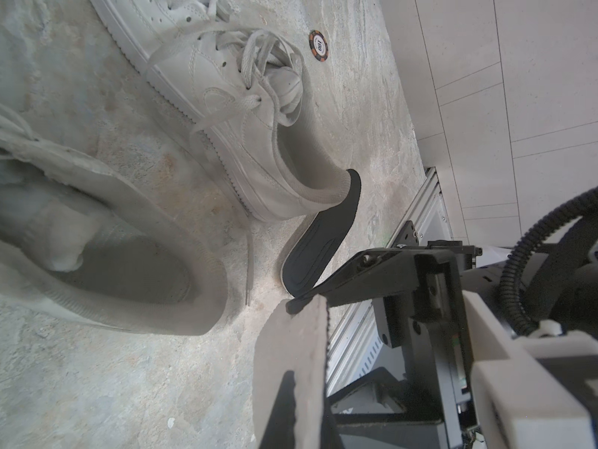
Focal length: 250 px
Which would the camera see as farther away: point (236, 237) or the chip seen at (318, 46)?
The chip seen at (318, 46)
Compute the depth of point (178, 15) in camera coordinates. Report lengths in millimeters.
195 mm
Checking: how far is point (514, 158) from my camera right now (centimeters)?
59.0 cm
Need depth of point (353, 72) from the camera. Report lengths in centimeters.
45.5 cm
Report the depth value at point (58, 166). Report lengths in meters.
0.118 m
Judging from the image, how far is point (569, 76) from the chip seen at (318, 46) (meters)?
0.480 m
